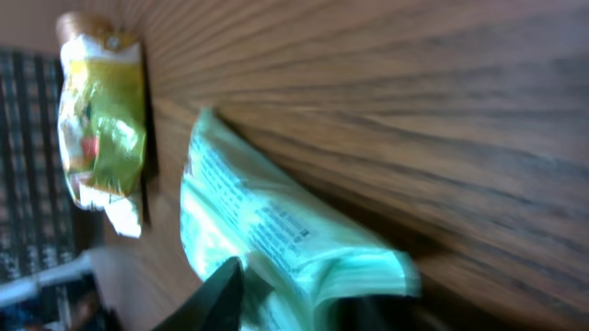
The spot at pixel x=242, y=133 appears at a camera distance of 14.1 centimeters.
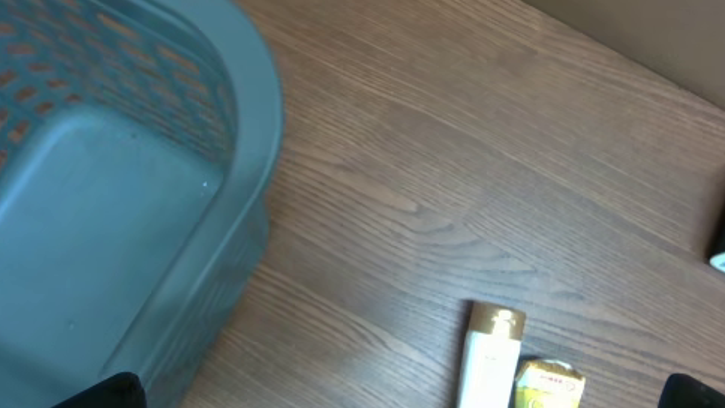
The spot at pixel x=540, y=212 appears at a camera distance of 47.4 centimeters.
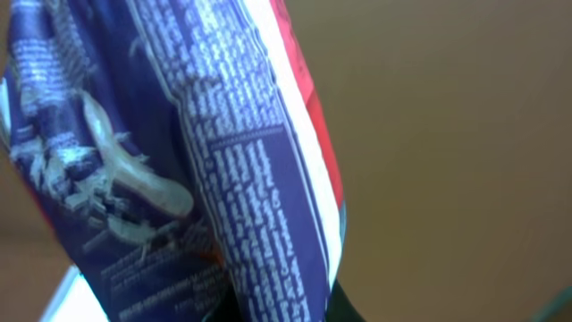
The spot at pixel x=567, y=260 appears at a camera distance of 52.0 centimeters.
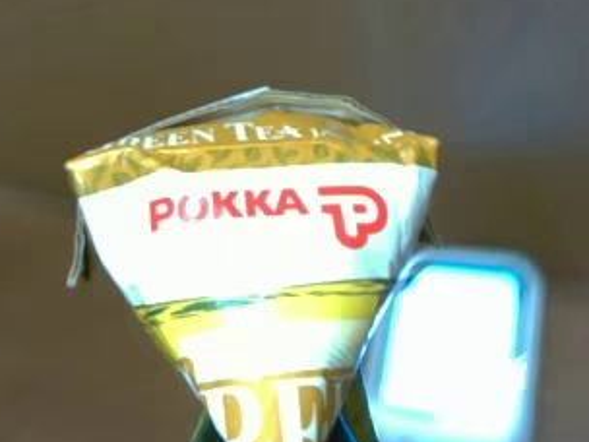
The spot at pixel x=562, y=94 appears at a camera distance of 35.3 centimeters.
